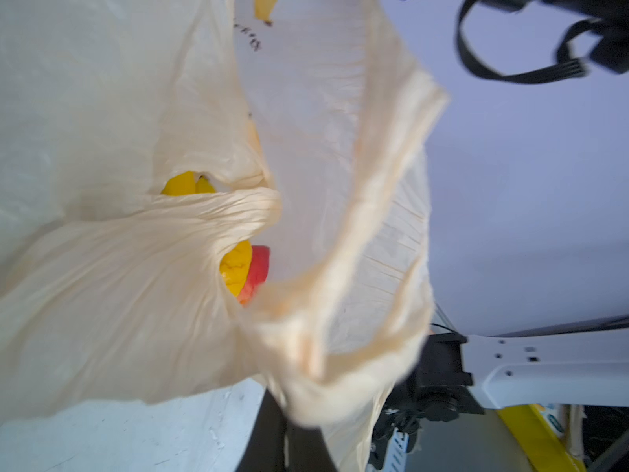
Query: How far from the camera would you say the spot at (583, 387) is?
Result: 27.8 cm
Query: How far from the camera would you say the spot at (481, 184) is?
Result: 54.0 cm
Query: How far from the camera would you say the spot at (547, 161) is?
Result: 48.7 cm
